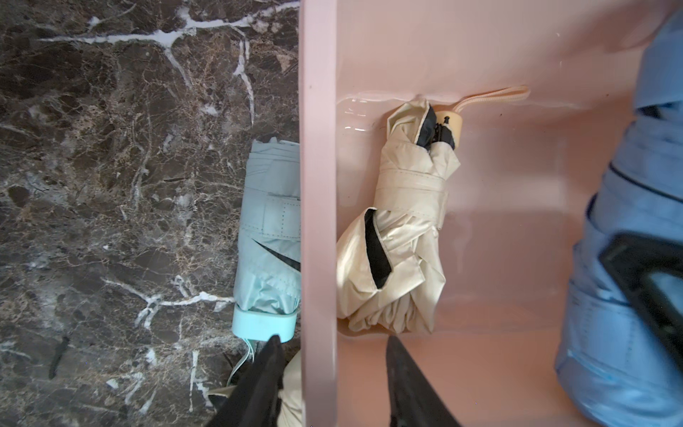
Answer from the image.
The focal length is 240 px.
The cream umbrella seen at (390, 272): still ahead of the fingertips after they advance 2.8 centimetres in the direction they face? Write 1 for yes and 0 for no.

1

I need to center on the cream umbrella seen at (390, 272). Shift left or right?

right

